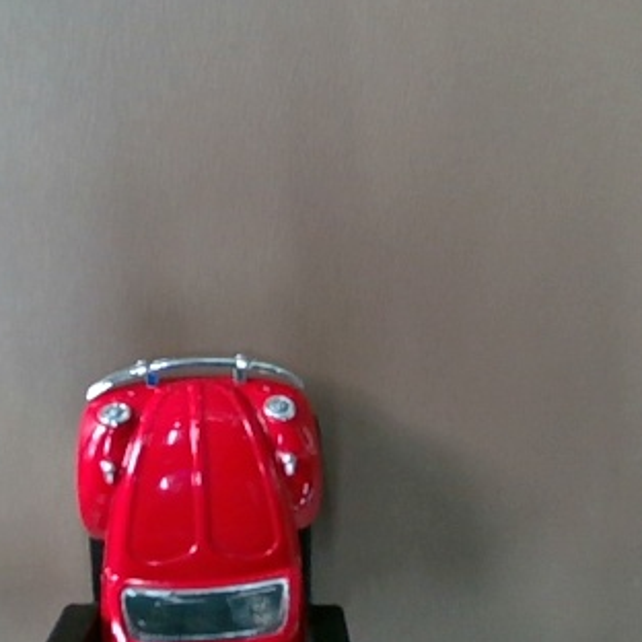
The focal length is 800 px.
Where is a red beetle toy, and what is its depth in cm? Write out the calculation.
Pixel: (200, 461)
Edge pixels: (99, 593), (305, 593)
Size in the image = 305 - 99 = 206 px
Actual size: about 3.5 cm
Distance = focal length * actual size / size in the image = 800 * 3.5 / 206 = 13.6 cm
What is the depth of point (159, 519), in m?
0.135
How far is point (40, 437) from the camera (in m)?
0.159
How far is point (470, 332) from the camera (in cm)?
16.2
